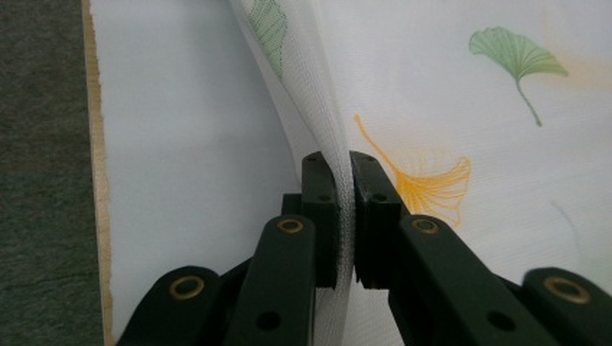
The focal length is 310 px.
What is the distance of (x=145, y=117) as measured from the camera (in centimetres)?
12.6

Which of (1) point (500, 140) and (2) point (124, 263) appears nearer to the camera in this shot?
(2) point (124, 263)

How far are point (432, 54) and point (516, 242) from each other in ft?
0.34

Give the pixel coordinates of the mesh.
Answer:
(446,87)

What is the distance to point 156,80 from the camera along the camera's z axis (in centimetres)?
13.0

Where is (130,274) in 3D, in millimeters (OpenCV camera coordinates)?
(-63, 36, 111)

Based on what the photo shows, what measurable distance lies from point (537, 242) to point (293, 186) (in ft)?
0.42

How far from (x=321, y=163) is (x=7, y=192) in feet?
2.70

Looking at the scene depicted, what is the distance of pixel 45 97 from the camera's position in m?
0.69

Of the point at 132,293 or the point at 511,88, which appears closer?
the point at 132,293

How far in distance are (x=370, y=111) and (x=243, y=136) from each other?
0.203 feet

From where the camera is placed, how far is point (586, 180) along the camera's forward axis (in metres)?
0.17

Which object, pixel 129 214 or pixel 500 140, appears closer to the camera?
pixel 129 214

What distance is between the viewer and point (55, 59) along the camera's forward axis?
0.72 metres

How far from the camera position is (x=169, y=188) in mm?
122

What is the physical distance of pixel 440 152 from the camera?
15.1 cm

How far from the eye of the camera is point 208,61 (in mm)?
129

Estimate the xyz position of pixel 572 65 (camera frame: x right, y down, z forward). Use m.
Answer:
(0.159, -0.064, 0.186)
